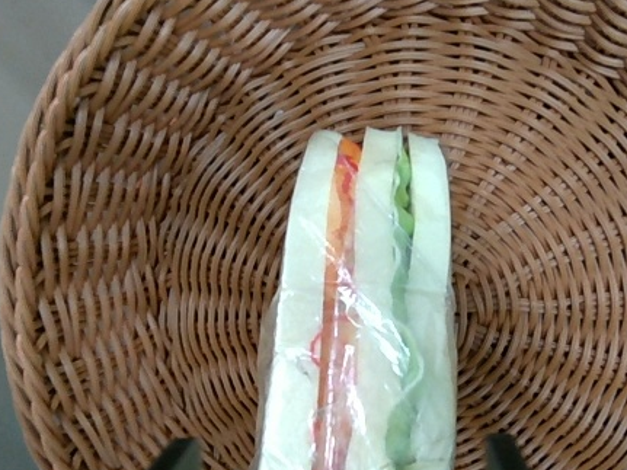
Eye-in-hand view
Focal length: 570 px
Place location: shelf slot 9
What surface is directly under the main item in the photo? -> A brown woven wicker basket
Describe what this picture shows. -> A white-bread sandwich with red-orange and green fillings, wrapped in clear plastic, lies in a round brown wicker basket, with two dark, blurry gripper tips at the bottom edge.
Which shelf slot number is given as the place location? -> The place location is shelf slot 9.
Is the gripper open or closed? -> The gripper is open, with its two dark tips spread apart at the bottom of the view.
In order to align with the basket at (610, 176), should the arm translate left or right? -> right
How far away is the sandwich at (361, 380) from the hand's fingertips? Answer in cm. Number only. -> 2.5
